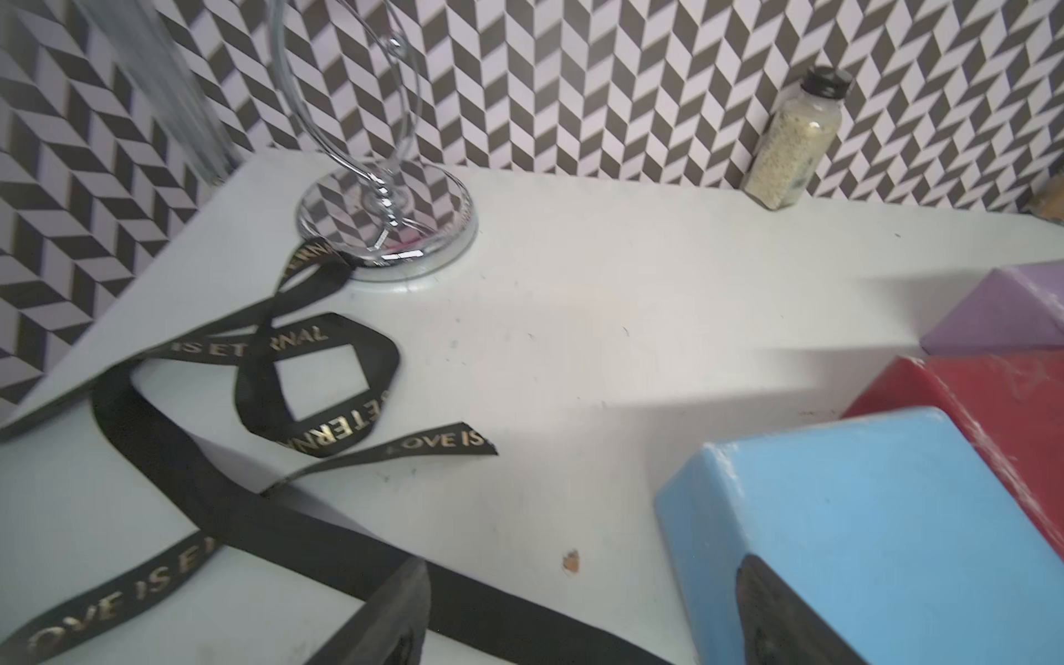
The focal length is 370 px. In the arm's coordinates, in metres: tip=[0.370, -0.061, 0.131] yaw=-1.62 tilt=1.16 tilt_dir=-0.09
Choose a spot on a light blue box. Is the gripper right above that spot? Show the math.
Light blue box: pixel (873, 509)
Going straight down, the gripper lands at: (530, 614)
Error right in the picture ~ 0.141 m
Error up in the picture ~ 0.030 m
Picture right, in the arm's axes = (cos(yaw), sin(yaw)) = (cos(-1.62), sin(-1.62)) = (-0.049, -0.999)
Picture up, in the arm's axes = (-sin(yaw), cos(yaw)) = (0.999, -0.049)
Move = error right * picture right + error up * picture up = 0.141 * (-0.049, -0.999) + 0.030 * (0.999, -0.049) = (0.023, -0.142) m
New position = tip + move = (0.370, -0.061) + (0.023, -0.142) = (0.393, -0.203) m
Distance to move = sqrt(0.023**2 + (-0.142)**2) = 0.144 m
Lined up (within 0.02 m)? 0.144 >= 0.02, so no
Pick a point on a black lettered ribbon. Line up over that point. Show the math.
Black lettered ribbon: pixel (507, 627)
Going straight down, the gripper lands at: (530, 614)
Error right in the picture ~ -0.012 m
Error up in the picture ~ -0.005 m
Picture right, in the arm's axes = (cos(yaw), sin(yaw)) = (cos(-1.62), sin(-1.62)) = (-0.049, -0.999)
Picture up, in the arm's axes = (-sin(yaw), cos(yaw)) = (0.999, -0.049)
Move = error right * picture right + error up * picture up = -0.012 * (-0.049, -0.999) + (-0.005) * (0.999, -0.049) = (-0.004, 0.012) m
New position = tip + move = (0.370, -0.061) + (-0.004, 0.012) = (0.366, -0.049) m
Distance to move = sqrt((-0.004)**2 + 0.012**2) = 0.013 m
Lined up already (within 0.02 m)? 0.013 < 0.02, so yes
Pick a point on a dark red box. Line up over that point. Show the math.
Dark red box: pixel (981, 386)
Going straight down, the gripper lands at: (530, 614)
Error right in the picture ~ 0.228 m
Error up in the picture ~ 0.087 m
Picture right, in the arm's axes = (cos(yaw), sin(yaw)) = (cos(-1.62), sin(-1.62)) = (-0.049, -0.999)
Picture up, in the arm's axes = (-sin(yaw), cos(yaw)) = (0.999, -0.049)
Move = error right * picture right + error up * picture up = 0.228 * (-0.049, -0.999) + 0.087 * (0.999, -0.049) = (0.076, -0.232) m
New position = tip + move = (0.370, -0.061) + (0.076, -0.232) = (0.446, -0.293) m
Distance to move = sqrt(0.076**2 + (-0.232)**2) = 0.244 m
Lined up already (within 0.02 m)? 0.244 >= 0.02, so no
